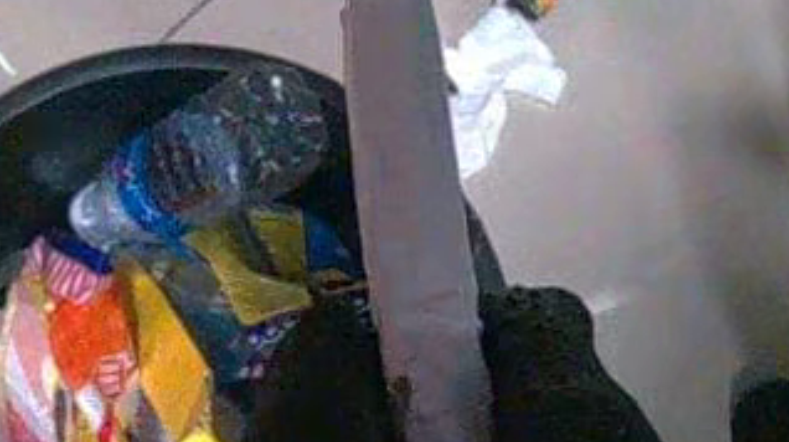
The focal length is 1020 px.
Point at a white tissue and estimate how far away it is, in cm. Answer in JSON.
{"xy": [502, 58], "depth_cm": 66.2}
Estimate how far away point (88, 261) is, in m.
0.436
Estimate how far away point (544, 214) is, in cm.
65.3
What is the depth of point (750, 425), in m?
0.623
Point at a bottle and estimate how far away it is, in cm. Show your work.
Pixel: (244, 145)
Opposite edges: (167, 118), (227, 215)
Span in pixels = sqrt((227 - 167)^2 + (215 - 118)^2) = 114 px
Physical span ≈ 4.5 cm
Depth = focal length * physical span / span in pixels = 1020 * 4.5 / 114 = 40.3 cm
